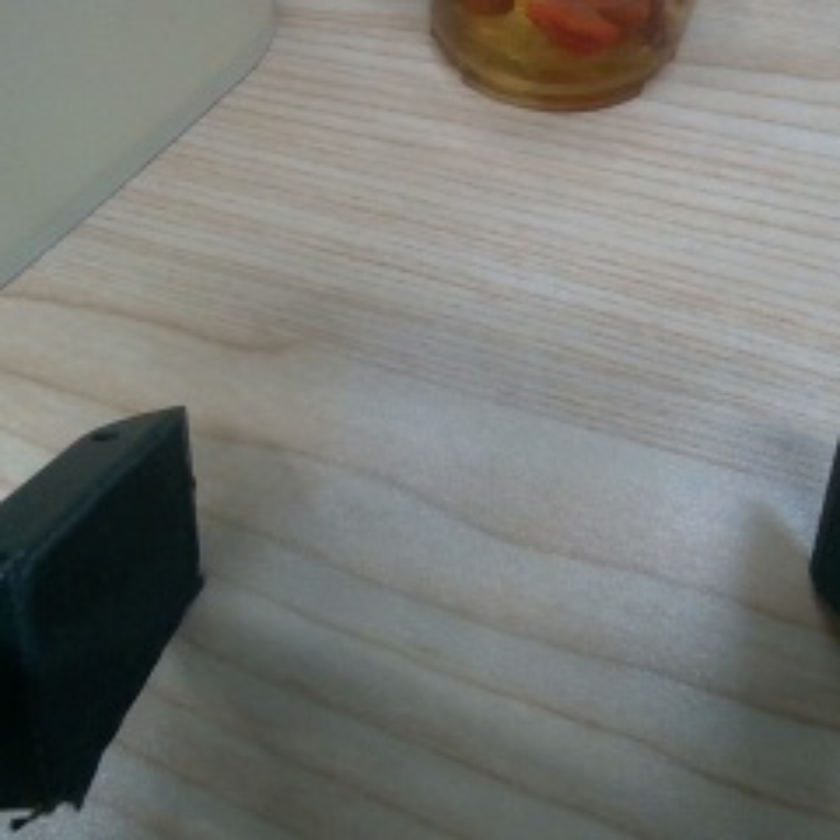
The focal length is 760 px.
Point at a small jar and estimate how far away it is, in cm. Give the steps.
Location: (551, 54)
Opposite edges: (449, 56), (670, 56)
Span in pixels = 670 - 449 = 221 px
Physical span: about 4.0 cm
Depth = focal length * physical span / span in pixels = 760 * 4.0 / 221 = 13.8 cm
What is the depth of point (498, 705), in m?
0.093
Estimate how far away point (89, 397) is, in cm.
11.4
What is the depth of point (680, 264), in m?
0.124
